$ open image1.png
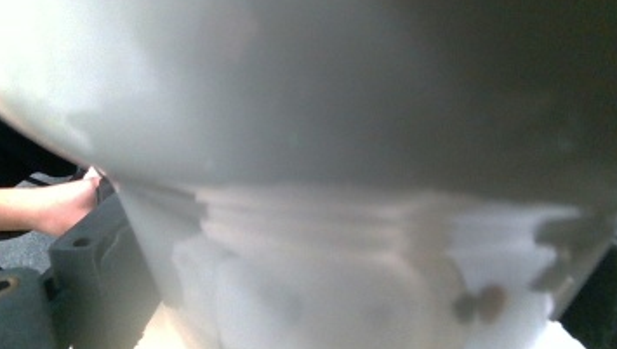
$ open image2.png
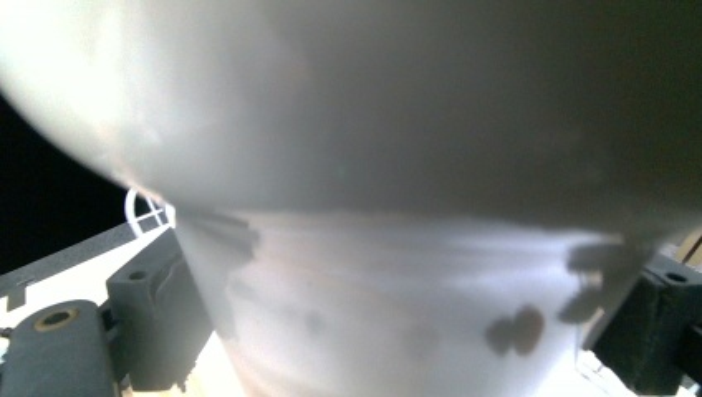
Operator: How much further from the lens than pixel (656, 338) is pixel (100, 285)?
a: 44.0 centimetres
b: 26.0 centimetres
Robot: a
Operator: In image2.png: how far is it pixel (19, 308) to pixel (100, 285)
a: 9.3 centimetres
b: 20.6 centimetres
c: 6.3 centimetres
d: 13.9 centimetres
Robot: a
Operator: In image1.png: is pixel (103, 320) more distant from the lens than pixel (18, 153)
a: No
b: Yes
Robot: a
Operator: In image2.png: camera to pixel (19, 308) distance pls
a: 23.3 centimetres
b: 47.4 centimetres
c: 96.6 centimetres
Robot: b
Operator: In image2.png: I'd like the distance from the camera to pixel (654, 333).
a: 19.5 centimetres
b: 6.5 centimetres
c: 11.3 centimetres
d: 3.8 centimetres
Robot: b
